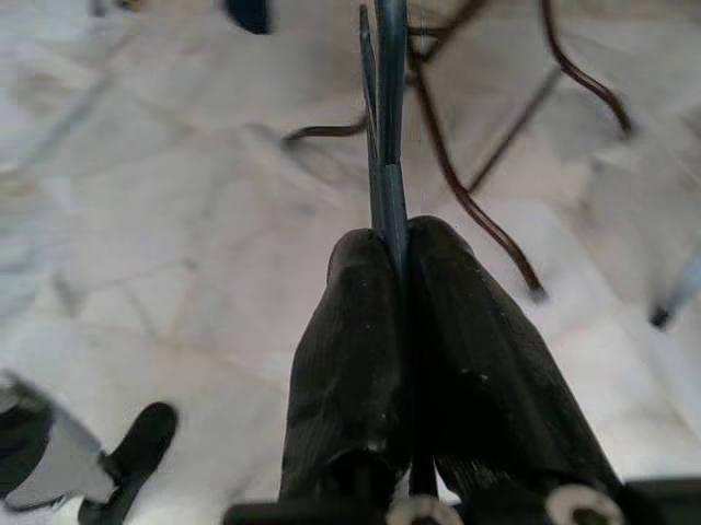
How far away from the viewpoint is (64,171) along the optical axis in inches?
41.92

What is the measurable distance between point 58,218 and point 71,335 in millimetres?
299

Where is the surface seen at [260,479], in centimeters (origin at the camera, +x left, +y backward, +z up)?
(14.1, -68.1, -34.1)

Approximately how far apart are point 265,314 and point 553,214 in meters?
0.615

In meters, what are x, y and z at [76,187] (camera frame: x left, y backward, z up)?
(0.648, -1.033, 0.170)

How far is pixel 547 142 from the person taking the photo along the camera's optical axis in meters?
0.996

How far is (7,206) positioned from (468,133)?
1.093m

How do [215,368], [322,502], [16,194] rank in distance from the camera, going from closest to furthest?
[322,502] → [215,368] → [16,194]

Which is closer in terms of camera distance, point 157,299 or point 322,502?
point 322,502

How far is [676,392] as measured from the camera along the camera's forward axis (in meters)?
0.718

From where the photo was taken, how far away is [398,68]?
0.245ft

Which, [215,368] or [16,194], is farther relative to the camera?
[16,194]

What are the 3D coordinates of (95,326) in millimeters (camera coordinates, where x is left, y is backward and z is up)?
(504, -866, -132)

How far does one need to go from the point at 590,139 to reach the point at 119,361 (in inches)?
42.85

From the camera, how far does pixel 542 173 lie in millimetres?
959

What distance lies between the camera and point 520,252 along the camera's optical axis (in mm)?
817

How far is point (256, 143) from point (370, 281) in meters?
1.014

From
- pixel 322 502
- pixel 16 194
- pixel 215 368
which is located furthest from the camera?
pixel 16 194

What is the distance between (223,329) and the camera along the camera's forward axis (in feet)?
2.741

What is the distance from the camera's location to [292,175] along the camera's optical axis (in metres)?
0.964

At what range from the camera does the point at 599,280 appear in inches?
33.03

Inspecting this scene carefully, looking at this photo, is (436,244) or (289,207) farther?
(289,207)

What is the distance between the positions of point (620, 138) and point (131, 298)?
1.091 metres
